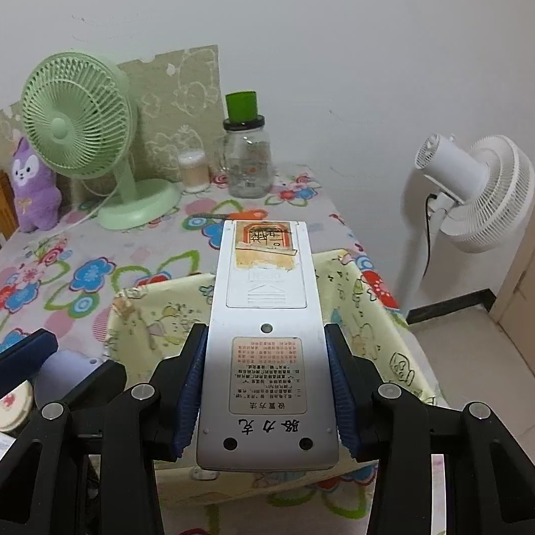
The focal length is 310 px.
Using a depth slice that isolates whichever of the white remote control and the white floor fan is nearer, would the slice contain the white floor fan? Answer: no
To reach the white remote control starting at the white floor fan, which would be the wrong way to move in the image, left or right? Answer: right
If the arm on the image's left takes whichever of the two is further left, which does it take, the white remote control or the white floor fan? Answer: the white remote control
